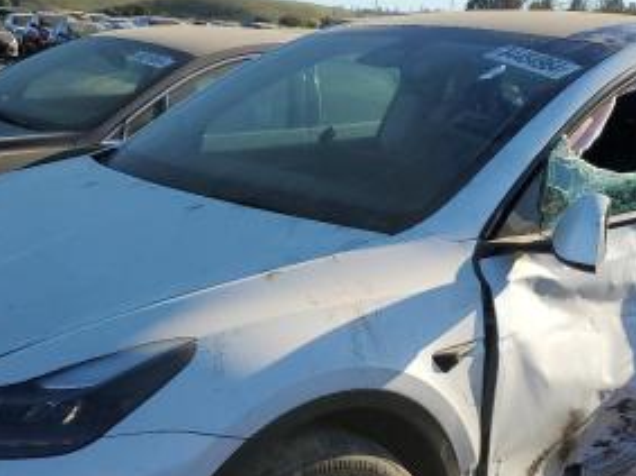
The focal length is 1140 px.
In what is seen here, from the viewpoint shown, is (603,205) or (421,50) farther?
(421,50)

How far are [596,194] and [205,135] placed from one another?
1.41 m

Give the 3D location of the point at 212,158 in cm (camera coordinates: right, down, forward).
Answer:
(-33, -25, 362)

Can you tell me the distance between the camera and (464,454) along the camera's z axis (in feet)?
9.18

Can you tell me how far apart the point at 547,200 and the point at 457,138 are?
335mm

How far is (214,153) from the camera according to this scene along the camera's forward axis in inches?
144

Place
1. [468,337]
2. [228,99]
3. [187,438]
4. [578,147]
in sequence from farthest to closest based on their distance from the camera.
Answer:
[228,99]
[578,147]
[468,337]
[187,438]

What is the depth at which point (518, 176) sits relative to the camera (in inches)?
120

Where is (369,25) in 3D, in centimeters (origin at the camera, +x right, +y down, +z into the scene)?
(19, -78, 429)

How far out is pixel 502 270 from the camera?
292 centimetres

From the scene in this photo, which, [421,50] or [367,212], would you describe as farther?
[421,50]

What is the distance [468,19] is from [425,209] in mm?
1335

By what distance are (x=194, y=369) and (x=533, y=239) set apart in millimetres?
1053

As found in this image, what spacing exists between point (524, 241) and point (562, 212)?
127 millimetres

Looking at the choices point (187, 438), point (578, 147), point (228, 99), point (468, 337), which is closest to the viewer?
point (187, 438)

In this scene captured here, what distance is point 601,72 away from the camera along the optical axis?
3.36m

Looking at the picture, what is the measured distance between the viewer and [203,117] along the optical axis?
157 inches

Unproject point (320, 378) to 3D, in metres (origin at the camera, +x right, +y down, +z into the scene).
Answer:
(0.01, 0.31, 2.52)

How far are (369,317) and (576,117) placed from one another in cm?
98

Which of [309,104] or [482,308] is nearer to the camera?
[482,308]

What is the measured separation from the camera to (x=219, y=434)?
2.37 meters

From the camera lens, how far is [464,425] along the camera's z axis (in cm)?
278

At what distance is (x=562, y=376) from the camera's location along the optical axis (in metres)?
3.01
